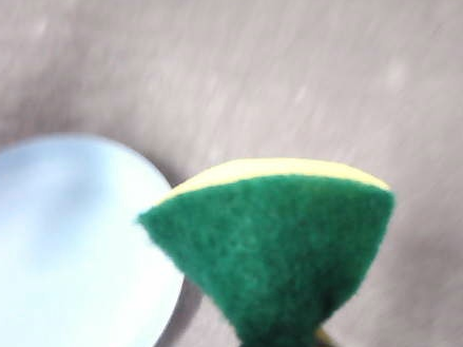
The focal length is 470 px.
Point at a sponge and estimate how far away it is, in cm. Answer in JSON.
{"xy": [276, 236], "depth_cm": 9.6}
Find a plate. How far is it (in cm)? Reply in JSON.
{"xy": [61, 293], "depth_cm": 31.9}
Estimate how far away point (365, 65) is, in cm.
37.8
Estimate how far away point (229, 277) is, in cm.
9.8
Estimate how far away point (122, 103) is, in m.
0.38
